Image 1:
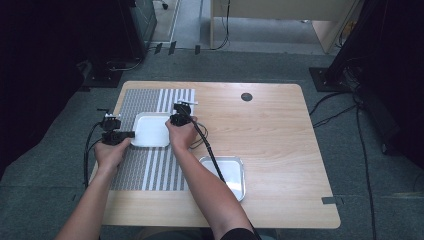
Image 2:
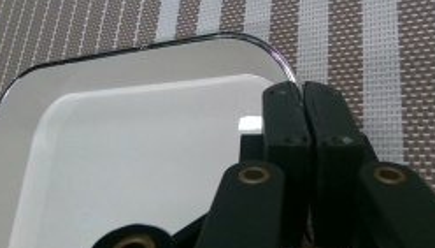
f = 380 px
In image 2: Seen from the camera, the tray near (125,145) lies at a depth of 160 mm.
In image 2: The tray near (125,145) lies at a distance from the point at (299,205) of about 97 mm.
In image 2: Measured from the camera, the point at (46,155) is 189 mm away.
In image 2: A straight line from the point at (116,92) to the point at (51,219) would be 60 mm long.
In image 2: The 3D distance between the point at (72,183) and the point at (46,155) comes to 25 mm.
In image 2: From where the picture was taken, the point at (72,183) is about 175 mm away.
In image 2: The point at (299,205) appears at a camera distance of 79 mm.
